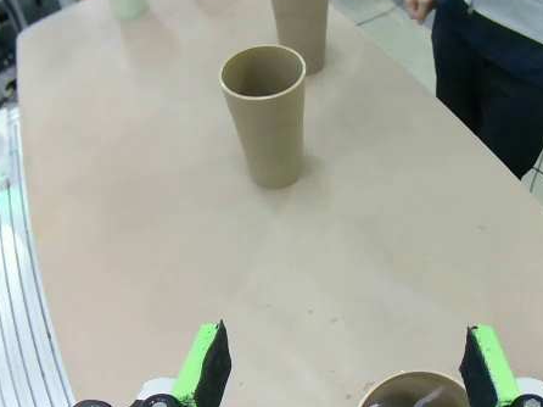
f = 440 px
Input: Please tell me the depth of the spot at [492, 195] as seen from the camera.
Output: 50.7 cm
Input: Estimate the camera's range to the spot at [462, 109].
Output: 96.2 cm
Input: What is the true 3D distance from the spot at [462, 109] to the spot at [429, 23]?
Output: 147.7 cm
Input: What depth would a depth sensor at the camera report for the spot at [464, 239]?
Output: 47.8 cm
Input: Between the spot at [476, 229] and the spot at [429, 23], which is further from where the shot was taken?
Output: the spot at [429, 23]
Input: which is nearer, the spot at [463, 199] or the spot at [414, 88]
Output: the spot at [463, 199]
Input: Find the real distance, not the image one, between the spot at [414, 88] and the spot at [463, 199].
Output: 20.6 cm
